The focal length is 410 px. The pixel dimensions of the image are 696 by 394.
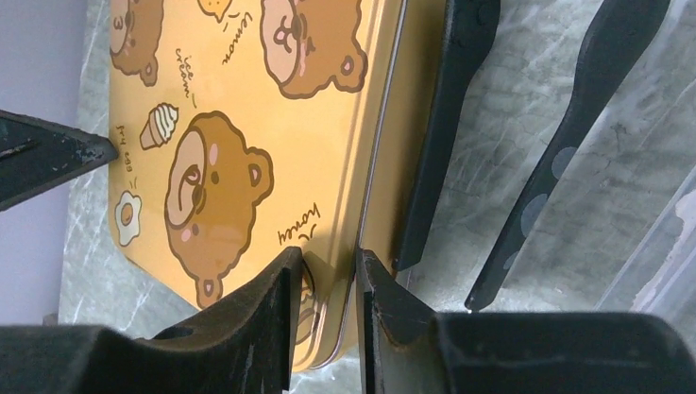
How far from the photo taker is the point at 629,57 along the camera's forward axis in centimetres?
12.2

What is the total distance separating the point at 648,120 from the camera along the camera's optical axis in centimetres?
14.1

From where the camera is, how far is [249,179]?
0.556 ft

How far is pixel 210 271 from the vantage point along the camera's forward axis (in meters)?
0.19

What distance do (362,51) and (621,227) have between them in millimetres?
111

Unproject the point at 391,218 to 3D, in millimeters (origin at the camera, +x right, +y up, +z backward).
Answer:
(17, -9, -165)

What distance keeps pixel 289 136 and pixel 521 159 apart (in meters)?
0.09

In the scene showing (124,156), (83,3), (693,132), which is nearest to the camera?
(693,132)

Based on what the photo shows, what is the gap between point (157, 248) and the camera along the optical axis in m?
0.22

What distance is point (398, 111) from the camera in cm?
15.0

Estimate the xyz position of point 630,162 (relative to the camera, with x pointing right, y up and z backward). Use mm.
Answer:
(100, 12, -144)

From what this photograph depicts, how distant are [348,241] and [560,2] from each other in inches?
4.73

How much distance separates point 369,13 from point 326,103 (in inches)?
1.26

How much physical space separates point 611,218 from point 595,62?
0.200ft

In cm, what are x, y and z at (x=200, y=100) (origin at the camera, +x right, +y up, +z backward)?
(-6.7, 4.4, -18.7)

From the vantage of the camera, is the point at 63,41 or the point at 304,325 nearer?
the point at 304,325

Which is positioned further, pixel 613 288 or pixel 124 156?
pixel 124 156

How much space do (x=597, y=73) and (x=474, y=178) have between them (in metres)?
0.07

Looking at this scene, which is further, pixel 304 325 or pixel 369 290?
pixel 304 325

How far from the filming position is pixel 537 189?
0.447 ft

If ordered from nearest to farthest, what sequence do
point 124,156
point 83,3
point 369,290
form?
1. point 369,290
2. point 124,156
3. point 83,3

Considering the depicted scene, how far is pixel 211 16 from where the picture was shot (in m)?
0.18

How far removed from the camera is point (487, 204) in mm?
176
